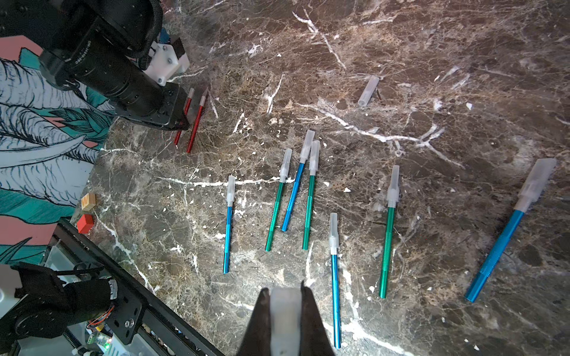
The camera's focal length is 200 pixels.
- more remote of the surface at <108, 188> and the surface at <204, 199>: surface at <108, 188>
- more remote of the surface at <454, 50> and the surface at <55, 253>: surface at <55, 253>
- more remote of the surface at <124, 20> and the surface at <50, 295>: surface at <50, 295>
- depth of the surface at <394, 93> (m): 0.268
- the surface at <454, 50> to the surface at <394, 93> straight line (m): 0.081
